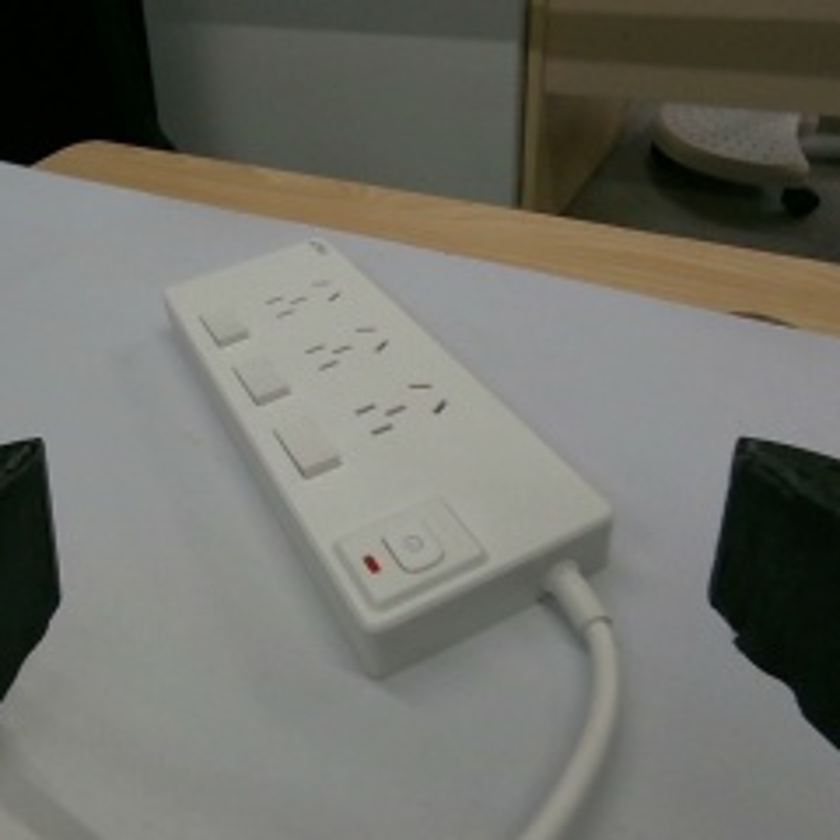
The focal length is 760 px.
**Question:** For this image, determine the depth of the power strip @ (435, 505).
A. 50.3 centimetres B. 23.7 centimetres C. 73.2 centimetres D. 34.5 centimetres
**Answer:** B.

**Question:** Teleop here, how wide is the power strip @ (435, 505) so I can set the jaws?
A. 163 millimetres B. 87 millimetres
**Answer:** B.

